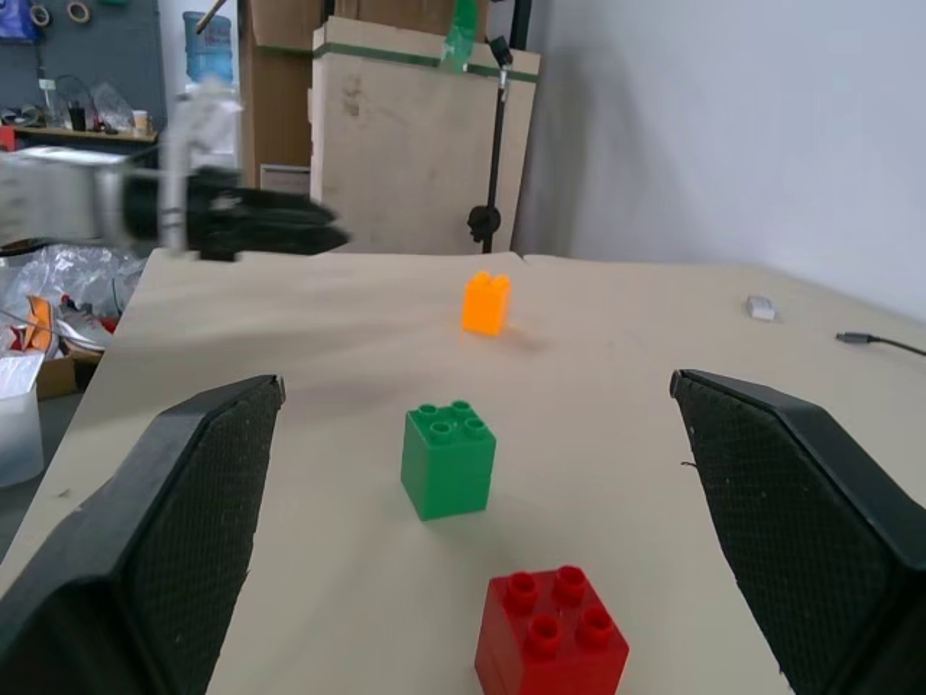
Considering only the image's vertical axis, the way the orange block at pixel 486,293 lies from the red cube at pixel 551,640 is up.
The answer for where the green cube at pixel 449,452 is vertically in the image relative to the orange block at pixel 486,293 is down.
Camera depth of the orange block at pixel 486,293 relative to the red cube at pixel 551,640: farther.
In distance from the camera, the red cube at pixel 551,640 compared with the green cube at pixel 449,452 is closer.
